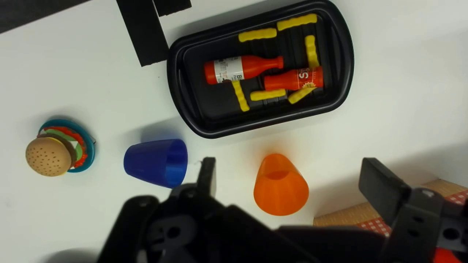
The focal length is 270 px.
Q1. I'm about to grab the red bottle near (229, 69). How wide is it? (Unit: metres)
A1. 0.032

Q2. How wide is the blue cup near (155, 159) from the gripper's point of view? (Unit: metres)
A2. 0.066

Q3. check: width of the orange cup near (282, 187) < 0.2 m?
A3. yes

Q4. Could you tell me how far apart the orange cup near (282, 187) and the toy burger near (60, 150) really are? (Unit: metres)
A4. 0.333

Q5. What size is the red bottle near (229, 69) along its longest edge? (Unit: metres)
A5. 0.111

